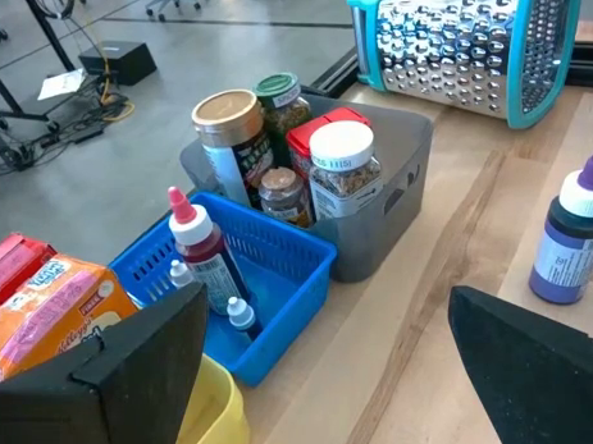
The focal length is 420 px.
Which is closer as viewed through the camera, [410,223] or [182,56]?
[410,223]

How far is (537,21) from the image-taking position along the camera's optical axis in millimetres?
377

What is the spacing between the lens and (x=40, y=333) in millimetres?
199

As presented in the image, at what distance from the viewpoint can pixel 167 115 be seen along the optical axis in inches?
101.11

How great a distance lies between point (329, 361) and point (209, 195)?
0.17 m

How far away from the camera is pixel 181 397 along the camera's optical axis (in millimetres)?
88

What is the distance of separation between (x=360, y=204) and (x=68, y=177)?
93.35 inches

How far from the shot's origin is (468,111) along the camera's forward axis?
0.48 m

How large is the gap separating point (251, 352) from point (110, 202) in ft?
6.48

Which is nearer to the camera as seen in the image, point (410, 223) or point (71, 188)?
point (410, 223)

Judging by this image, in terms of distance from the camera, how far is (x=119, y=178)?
2.16 m

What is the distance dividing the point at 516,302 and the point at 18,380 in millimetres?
311

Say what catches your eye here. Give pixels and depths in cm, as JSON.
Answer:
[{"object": "grey tray", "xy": [397, 175], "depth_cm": 31.4}, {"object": "blue tray", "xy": [288, 269], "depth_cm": 34.6}]

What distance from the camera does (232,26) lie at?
3.50 m

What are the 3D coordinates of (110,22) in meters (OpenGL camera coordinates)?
(-1.926, 2.071, -4.279)

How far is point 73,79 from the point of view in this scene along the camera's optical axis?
2.91 m

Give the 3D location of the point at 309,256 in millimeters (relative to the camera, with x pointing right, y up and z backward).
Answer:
(10, -26, -315)

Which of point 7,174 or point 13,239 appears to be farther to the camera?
point 7,174
